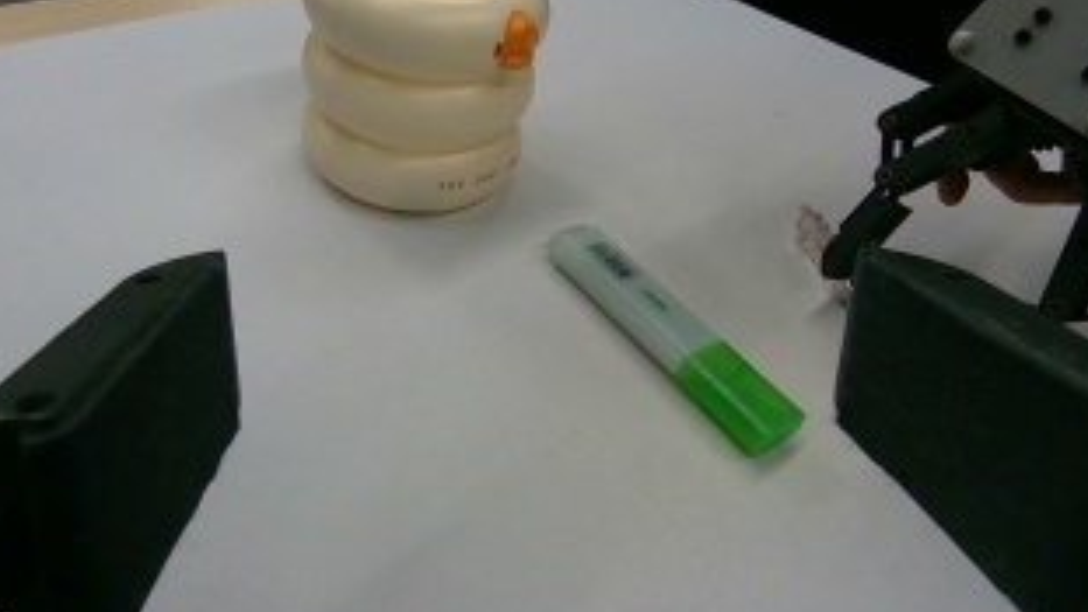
**Camera distance of the pen?**
10.6 inches, roughly.

**How long is the pen at its longest point?**
around 4.6 inches

**Could a parallel gripper set to 0.4 inches close around the pen? Return a boolean.**
false

